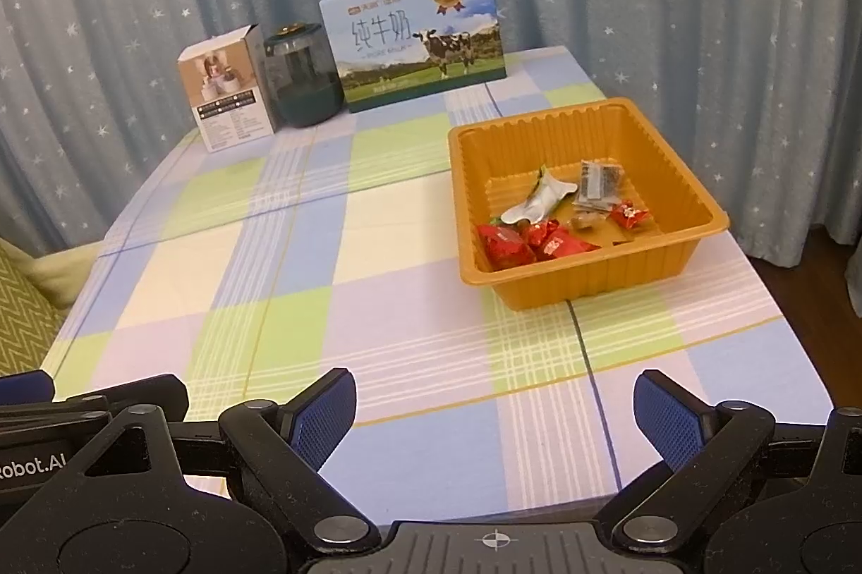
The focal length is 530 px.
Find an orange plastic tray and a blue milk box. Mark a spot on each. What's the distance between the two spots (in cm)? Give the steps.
Orange plastic tray: pixel (686, 180), depth ≈ 45.1 cm
Blue milk box: pixel (418, 51), depth ≈ 82.2 cm
Offset across the image ≈ 39.8 cm
Depth offset = 82.2 - 45.1 = 37.1 cm
Total distance = √(offset across the image² + depth offset²) = √(39.8² + 37.1²) = 54.4 cm
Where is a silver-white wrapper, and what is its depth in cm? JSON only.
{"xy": [543, 201], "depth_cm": 53.3}
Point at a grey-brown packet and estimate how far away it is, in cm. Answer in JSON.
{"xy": [599, 180], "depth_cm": 54.5}
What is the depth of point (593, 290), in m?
0.440
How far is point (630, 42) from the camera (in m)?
1.056
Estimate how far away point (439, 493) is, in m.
0.330
